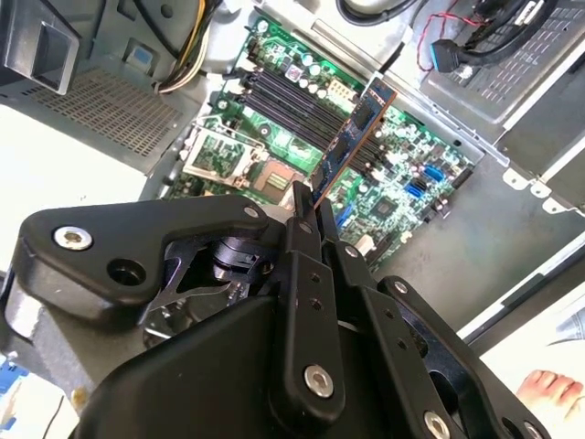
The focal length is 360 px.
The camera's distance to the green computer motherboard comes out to 0.330 meters.
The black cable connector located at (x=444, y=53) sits 0.265 meters from the camera.
